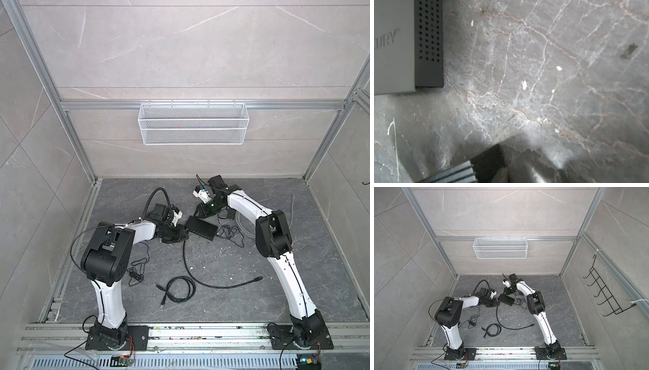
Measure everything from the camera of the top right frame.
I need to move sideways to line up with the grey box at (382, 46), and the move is 148 mm to the left.
